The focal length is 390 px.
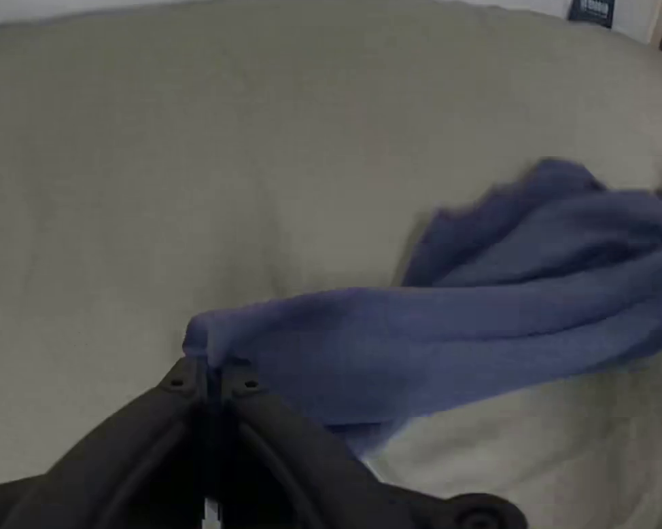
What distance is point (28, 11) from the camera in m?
0.57

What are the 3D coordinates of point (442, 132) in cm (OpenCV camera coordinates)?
(11.9, -12.8, 37.6)

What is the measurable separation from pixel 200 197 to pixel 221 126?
9.9 centimetres

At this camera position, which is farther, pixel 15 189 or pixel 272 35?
pixel 272 35

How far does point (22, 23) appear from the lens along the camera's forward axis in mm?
545

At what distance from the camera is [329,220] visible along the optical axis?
0.29 metres

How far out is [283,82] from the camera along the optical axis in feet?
1.33

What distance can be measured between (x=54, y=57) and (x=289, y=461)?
0.66 m

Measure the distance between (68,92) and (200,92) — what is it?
0.609 feet

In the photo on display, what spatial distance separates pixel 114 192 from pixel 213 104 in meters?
0.15

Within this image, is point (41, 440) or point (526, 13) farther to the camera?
point (526, 13)

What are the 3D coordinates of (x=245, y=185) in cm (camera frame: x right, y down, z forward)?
(-6.8, -6.4, 30.2)

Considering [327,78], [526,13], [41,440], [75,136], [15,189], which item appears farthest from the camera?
[526,13]

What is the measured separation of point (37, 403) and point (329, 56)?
0.49 m

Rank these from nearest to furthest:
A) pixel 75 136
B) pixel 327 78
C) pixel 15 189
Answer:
pixel 15 189, pixel 75 136, pixel 327 78

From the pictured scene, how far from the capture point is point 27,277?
22.3 cm

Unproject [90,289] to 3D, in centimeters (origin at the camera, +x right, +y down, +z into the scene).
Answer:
(-16.1, 2.2, 22.8)

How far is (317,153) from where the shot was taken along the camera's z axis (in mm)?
333

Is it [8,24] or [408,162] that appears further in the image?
[8,24]

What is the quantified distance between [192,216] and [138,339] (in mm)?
105

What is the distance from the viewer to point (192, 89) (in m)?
0.38

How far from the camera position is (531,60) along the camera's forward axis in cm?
53.1

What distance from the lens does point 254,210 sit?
28.7cm
